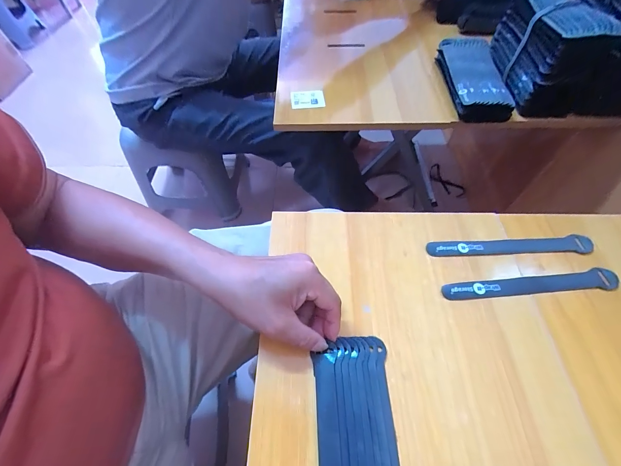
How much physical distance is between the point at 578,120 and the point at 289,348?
0.602 m

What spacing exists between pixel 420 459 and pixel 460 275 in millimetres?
188

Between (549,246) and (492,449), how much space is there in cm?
24.6

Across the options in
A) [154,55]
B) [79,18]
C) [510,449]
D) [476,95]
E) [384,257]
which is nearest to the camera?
[510,449]

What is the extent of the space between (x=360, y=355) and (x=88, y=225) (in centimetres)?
29.3

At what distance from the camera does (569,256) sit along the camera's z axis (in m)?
0.361

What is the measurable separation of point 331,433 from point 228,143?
58.6 centimetres

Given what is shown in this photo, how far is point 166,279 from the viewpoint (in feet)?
1.240

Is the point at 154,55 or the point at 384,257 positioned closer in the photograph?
the point at 384,257

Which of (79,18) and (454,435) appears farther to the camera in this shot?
(79,18)

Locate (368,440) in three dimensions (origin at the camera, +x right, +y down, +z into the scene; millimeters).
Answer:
(50, 180, 255)

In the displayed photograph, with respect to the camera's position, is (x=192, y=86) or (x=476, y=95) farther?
(x=192, y=86)

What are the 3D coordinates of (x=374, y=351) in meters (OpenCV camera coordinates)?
(0.064, 0.119, 0.293)

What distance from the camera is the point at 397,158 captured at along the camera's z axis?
1.173 meters

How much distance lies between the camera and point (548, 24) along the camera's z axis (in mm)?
458

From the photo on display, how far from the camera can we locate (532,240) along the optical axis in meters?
0.369

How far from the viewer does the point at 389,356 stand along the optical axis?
0.294 meters

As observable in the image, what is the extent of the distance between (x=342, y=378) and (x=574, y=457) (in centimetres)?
20.5

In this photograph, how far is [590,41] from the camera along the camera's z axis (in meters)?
0.408

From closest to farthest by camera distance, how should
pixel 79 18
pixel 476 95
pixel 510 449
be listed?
pixel 510 449 < pixel 476 95 < pixel 79 18

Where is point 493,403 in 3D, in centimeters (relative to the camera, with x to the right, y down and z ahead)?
(17.0, 15.8, 27.2)

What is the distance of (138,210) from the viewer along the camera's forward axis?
319 millimetres

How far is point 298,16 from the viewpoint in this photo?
78.8 centimetres
